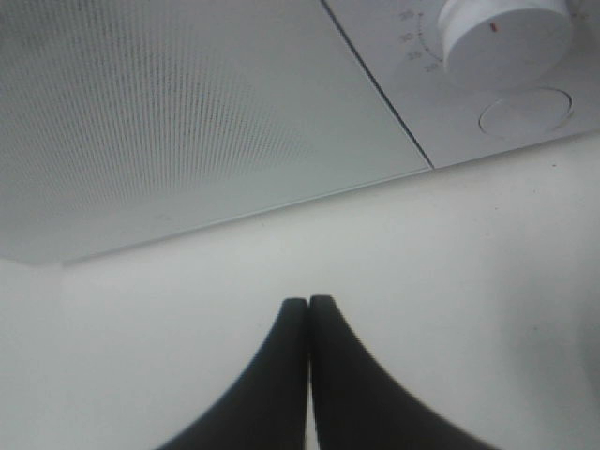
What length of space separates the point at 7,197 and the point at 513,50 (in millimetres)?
267

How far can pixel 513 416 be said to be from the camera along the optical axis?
0.198 metres

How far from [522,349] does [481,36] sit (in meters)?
0.139

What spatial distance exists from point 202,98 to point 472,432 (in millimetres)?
182

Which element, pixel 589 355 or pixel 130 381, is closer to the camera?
pixel 589 355

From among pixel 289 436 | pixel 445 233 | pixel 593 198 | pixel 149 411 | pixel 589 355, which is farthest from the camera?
pixel 149 411

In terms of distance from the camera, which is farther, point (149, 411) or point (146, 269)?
point (146, 269)

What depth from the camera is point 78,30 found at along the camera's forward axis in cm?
16.0

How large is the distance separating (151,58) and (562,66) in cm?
15.0

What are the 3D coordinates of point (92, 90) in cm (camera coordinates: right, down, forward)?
(-8.3, -4.7, 18.8)

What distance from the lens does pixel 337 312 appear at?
0.348ft

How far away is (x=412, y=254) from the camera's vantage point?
248 mm

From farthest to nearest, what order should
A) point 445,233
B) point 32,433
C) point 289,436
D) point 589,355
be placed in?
point 32,433
point 445,233
point 589,355
point 289,436

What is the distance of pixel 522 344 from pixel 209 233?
0.205 metres

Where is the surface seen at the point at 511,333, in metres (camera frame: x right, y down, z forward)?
(0.094, 0.056, 0.211)

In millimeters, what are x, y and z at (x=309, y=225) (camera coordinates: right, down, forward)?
(6, 11, 288)

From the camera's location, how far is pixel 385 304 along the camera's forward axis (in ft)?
0.803

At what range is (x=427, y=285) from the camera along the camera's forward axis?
0.238 m

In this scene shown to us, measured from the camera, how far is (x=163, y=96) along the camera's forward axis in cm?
19.1

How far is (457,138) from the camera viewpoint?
0.215 metres

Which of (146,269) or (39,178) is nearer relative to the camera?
(39,178)

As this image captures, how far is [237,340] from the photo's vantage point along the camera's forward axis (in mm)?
281
